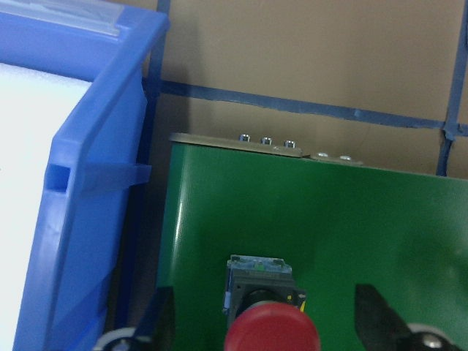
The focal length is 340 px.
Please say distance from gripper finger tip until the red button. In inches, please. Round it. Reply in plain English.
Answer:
The separation between the fingertips and the red button measures 1 inch.
